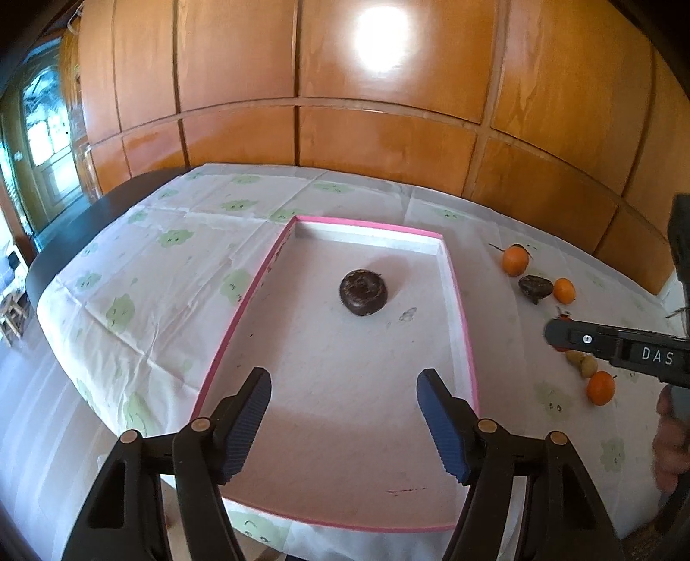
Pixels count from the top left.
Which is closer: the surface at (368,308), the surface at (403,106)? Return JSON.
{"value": "surface at (368,308)"}
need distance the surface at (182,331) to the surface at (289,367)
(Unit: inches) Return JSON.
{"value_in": 4.6}
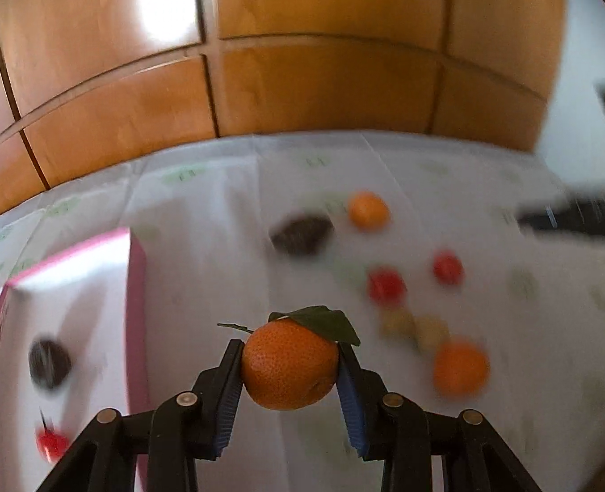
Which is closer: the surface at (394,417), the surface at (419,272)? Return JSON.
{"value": "surface at (394,417)"}
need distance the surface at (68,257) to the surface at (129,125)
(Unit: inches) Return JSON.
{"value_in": 10.7}
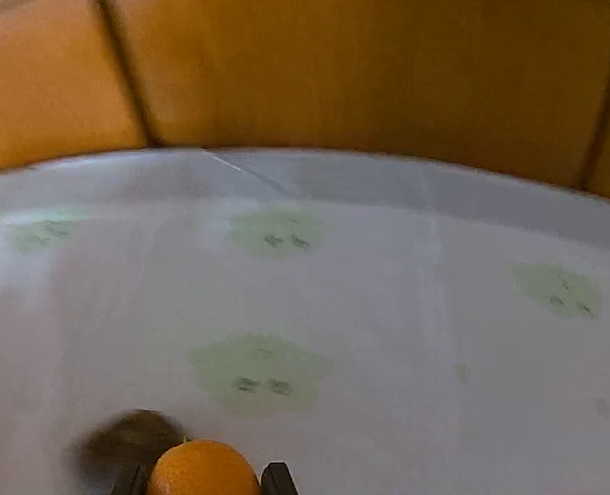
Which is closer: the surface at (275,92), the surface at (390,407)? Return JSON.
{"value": "surface at (390,407)"}
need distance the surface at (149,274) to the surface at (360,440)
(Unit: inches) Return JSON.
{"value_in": 5.7}
